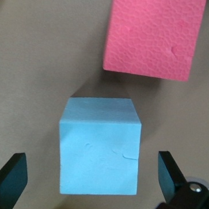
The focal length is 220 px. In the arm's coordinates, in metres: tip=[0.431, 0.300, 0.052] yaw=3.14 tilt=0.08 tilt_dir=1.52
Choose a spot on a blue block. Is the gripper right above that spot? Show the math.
Blue block: pixel (99, 146)
Where the gripper would land: (92, 155)
Gap right in the picture ~ 0.006 m
Gap up in the picture ~ 0.007 m
Picture right, in the arm's axes = (cos(yaw), sin(yaw)) = (cos(3.14), sin(3.14)) = (-1.000, 0.002)
Picture up, in the arm's axes = (-sin(yaw), cos(yaw)) = (-0.002, -1.000)
Move = gap right * picture right + gap up * picture up = 0.006 * (-1.000, 0.002) + 0.007 * (-0.002, -1.000) = (-0.006, -0.007) m
Goal = tip + move = (0.431, 0.300) + (-0.006, -0.007) = (0.425, 0.293) m
Distance to move = sqrt((-0.006)**2 + (-0.007)**2) = 0.009 m
Lined up (within 0.02 m)? 0.009 < 0.02, so yes
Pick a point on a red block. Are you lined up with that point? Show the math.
Red block: pixel (155, 29)
Where the gripper would land: (92, 155)
Gap right in the picture ~ 0.044 m
Gap up in the picture ~ 0.090 m
Picture right, in the arm's axes = (cos(yaw), sin(yaw)) = (cos(3.14), sin(3.14)) = (-1.000, 0.002)
Picture up, in the arm's axes = (-sin(yaw), cos(yaw)) = (-0.002, -1.000)
Move = gap right * picture right + gap up * picture up = 0.044 * (-1.000, 0.002) + 0.090 * (-0.002, -1.000) = (-0.044, -0.090) m
Goal = tip + move = (0.431, 0.300) + (-0.044, -0.090) = (0.387, 0.210) m
Distance to move = sqrt((-0.044)**2 + (-0.090)**2) = 0.100 m
Lined up (within 0.02 m)? 0.100 >= 0.02, so no
